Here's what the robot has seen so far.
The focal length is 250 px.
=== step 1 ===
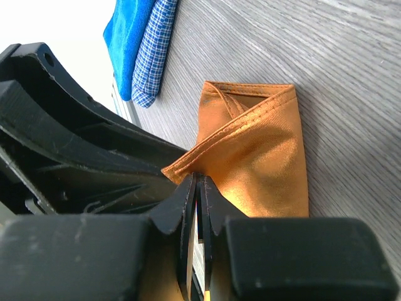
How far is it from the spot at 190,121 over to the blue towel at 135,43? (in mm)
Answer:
121 mm.
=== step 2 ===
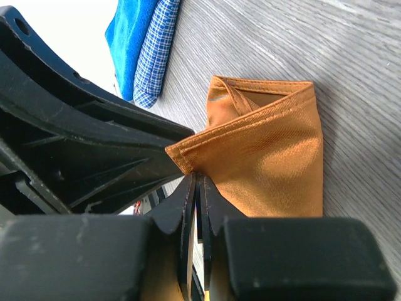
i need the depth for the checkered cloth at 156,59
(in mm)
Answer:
282 mm.
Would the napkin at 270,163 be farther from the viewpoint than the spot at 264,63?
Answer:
No.
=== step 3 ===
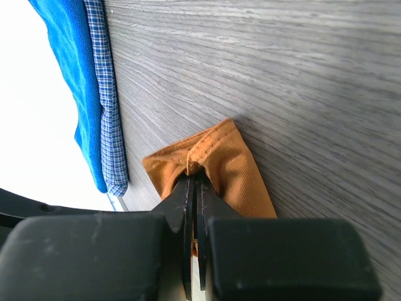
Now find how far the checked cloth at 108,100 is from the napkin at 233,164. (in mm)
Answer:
227 mm.
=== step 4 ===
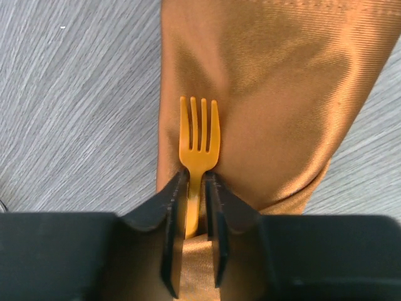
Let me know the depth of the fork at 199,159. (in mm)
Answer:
136 mm.
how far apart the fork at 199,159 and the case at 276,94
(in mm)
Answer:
53 mm.
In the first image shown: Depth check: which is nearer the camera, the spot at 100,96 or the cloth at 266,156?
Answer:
The cloth at 266,156.
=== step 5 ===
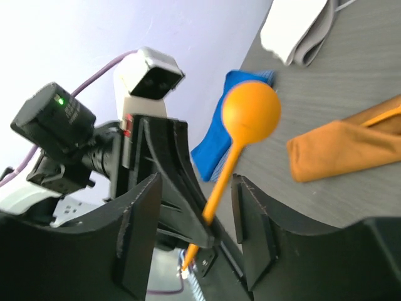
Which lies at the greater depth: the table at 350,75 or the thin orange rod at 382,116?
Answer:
The table.
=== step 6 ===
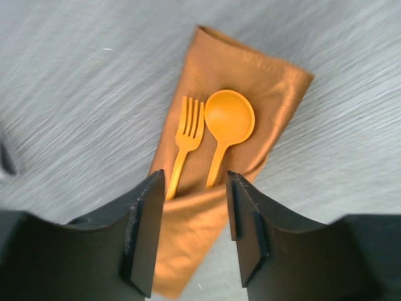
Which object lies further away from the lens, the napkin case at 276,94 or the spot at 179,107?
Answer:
The spot at 179,107.
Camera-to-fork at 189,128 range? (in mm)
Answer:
204 mm.
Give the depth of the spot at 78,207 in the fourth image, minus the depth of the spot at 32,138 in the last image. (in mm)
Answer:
-83 mm.
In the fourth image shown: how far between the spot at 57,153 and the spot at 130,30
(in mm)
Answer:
119 mm.
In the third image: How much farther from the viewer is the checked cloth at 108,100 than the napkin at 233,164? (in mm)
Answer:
178 mm.
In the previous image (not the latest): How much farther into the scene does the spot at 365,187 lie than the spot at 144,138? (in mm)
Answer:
102 mm.
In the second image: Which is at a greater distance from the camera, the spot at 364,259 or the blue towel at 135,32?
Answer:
The blue towel at 135,32.
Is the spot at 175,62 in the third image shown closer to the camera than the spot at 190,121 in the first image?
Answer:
Yes.
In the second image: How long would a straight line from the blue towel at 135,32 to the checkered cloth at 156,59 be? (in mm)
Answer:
39 mm.
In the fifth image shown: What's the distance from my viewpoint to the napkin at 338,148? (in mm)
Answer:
356 mm.
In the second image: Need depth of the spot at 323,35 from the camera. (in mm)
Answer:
118 mm.
